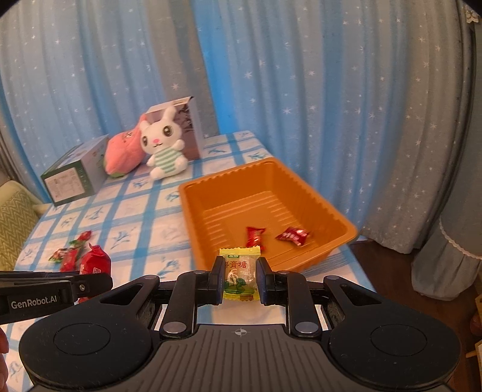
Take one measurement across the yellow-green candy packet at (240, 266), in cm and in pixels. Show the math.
Physical size ≈ 3.5 cm
Opposite edges: (239, 247), (243, 301)
Apparent size = √((243 − 239)² + (301 − 247)²) = 54 px
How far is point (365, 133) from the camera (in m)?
0.806
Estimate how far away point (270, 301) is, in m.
0.093
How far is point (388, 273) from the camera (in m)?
1.057
